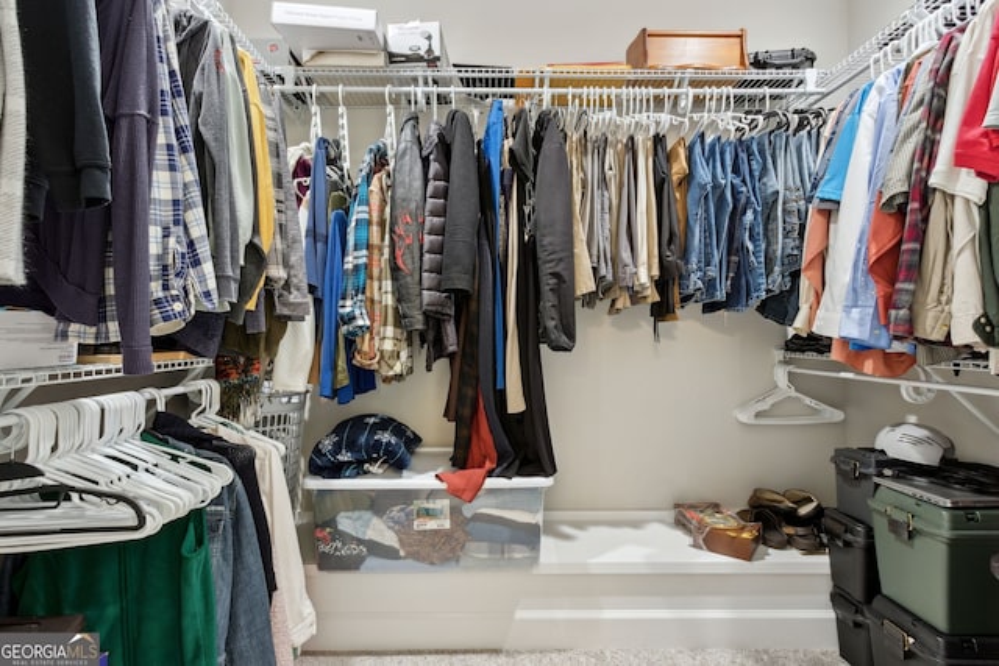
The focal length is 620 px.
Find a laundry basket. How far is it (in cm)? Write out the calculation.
Position in the image: (286, 432)
Edge pixels: (278, 392), (297, 512)
Span in pixels = sqrt((297 - 278)^2 + (512 - 392)^2) = 121 px
Real span: about 39.1 cm
Depth = focal length * real span / span in pixels = 620 * 39.1 / 121 = 200.3 cm
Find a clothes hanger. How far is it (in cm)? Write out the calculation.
Position in the image: (782, 395)
Edge pixels: (735, 407), (845, 415)
Span in pixels = sqrt((845 - 735)^2 + (415 - 407)^2) = 110 px
Real span: about 40.1 cm
Depth = focal length * real span / span in pixels = 620 * 40.1 / 110 = 226.0 cm
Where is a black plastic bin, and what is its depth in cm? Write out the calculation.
Position in the image: (851, 556)
Edge pixels: (837, 509), (867, 602)
Span in pixels = sqrt((867 - 837)^2 + (602 - 509)^2) = 98 px
Real span: about 28.0 cm
Depth = focal length * real span / span in pixels = 620 * 28.0 / 98 = 177.1 cm
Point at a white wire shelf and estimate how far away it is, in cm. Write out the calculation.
Position in the image: (539, 85)
Edge pixels: (281, 85), (815, 75)
Span in pixels = sqrt((815 - 281)^2 + (85 - 75)^2) = 534 px
Real span: about 179.2 cm
Depth = focal length * real span / span in pixels = 620 * 179.2 / 534 = 208.1 cm
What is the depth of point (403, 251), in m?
1.788
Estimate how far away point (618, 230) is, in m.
1.917
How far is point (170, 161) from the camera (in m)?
1.109
